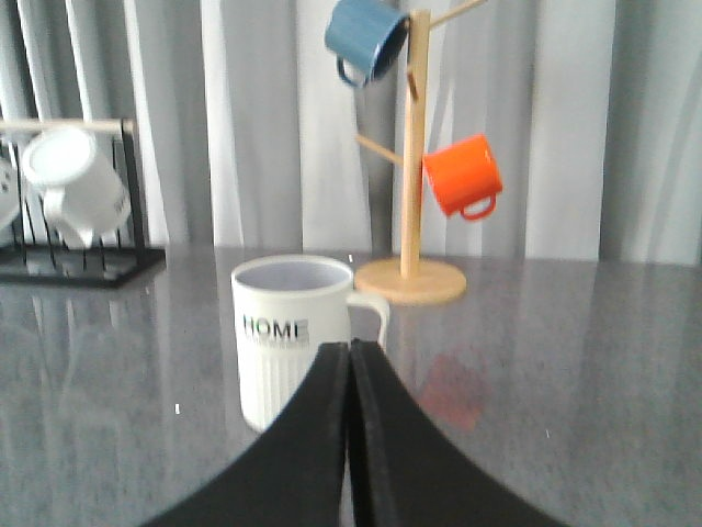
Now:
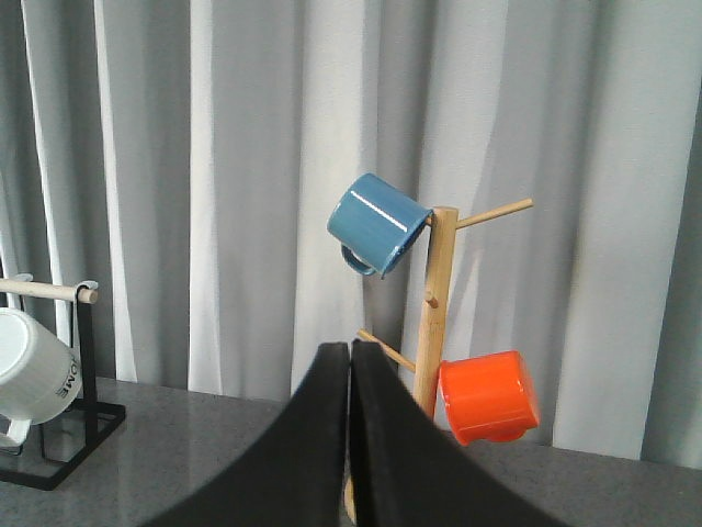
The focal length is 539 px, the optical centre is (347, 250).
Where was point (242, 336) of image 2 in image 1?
[257, 190]
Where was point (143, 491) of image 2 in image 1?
[189, 285]
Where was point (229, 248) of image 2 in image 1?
[241, 109]
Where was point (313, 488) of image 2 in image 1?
on the gripper
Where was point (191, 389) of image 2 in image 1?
[217, 245]
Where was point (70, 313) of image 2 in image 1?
[114, 153]
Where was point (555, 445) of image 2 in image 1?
[528, 253]
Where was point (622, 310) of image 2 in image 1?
[574, 120]
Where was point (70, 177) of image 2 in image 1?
[98, 61]
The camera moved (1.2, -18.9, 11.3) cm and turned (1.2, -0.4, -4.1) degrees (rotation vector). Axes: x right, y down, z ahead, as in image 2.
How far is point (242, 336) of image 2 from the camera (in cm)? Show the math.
Same point in image 1: (257, 190)
Lens distortion: small
Without the rotation = (257, 190) rotated by (-1.2, 0.4, 4.1) degrees = (265, 195)
Parallax in y = 195 - 336 = -141 px
Pixels from centre = 195 - 250 = -55 px
Depth = (focal length * move down - pixels from centre * move ahead) / parallax = (539 * (-18.9) - (-55) * 11.3) / (-141) = (-10187.1 - (-621.5)) / (-141) = -9565.6 / (-141) = 67.8 cm
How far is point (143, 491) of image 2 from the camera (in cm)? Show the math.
Same point in image 1: (189, 285)
Lens distortion: small
Without the rotation = (189, 285) rotated by (-1.2, 0.4, 4.1) degrees = (190, 285)
Parallax in y = 285 - 491 = -206 px
Pixels from centre = 285 - 250 = 35 px
Depth = (focal length * move down - pixels from centre * move ahead) / parallax = (539 * (-18.9) - 35 * 11.3) / (-206) = (-10187.1 - 395.5) / (-206) = -10582.6 / (-206) = 51.4 cm
